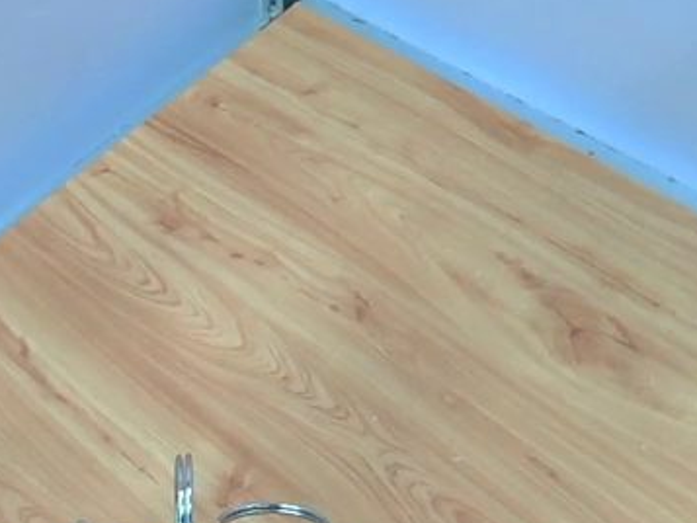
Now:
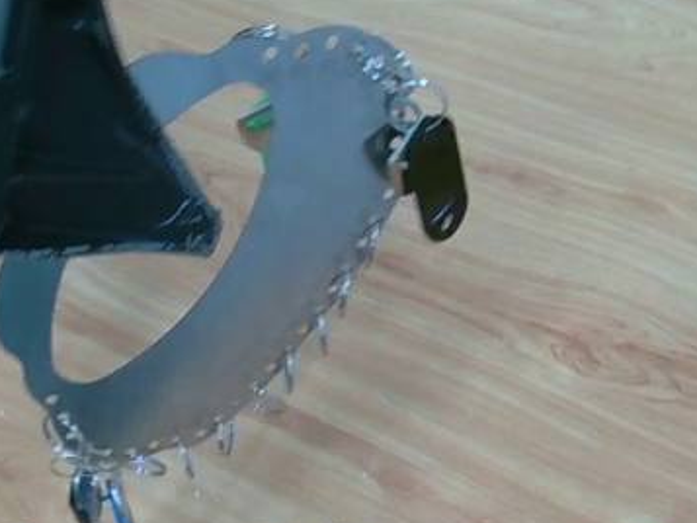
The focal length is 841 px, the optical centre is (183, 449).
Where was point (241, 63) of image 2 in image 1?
moved
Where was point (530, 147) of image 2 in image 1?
out of view
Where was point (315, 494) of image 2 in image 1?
out of view
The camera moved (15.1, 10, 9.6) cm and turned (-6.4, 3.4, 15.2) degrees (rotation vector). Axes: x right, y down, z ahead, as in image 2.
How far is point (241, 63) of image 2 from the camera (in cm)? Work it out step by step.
Match in image 1: it moved, so can't triangulate
Depth by eye ≈ 25.0 cm
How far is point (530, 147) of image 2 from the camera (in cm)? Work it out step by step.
Match in image 1: out of view, so can't triangulate
Depth by eye ≈ 44.8 cm
